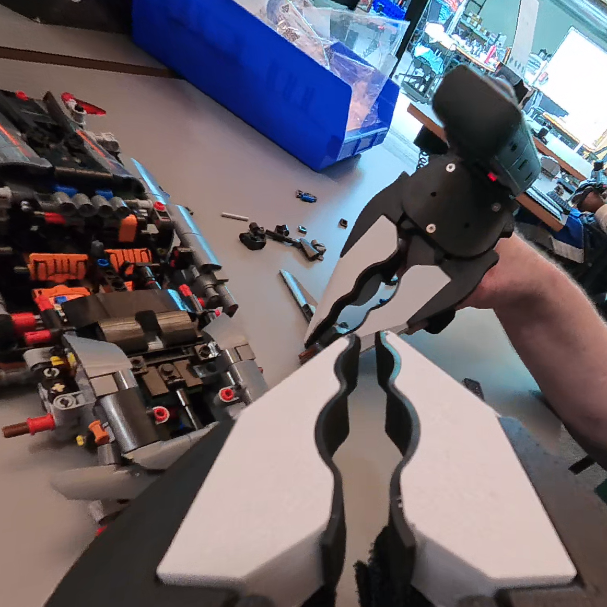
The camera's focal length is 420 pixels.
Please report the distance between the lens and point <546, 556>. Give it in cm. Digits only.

5.4

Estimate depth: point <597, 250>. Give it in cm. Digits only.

163.9

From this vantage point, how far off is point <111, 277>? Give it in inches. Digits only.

9.2

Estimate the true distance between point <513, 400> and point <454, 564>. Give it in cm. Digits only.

35.8

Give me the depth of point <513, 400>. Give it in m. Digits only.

0.362

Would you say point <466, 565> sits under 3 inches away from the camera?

yes

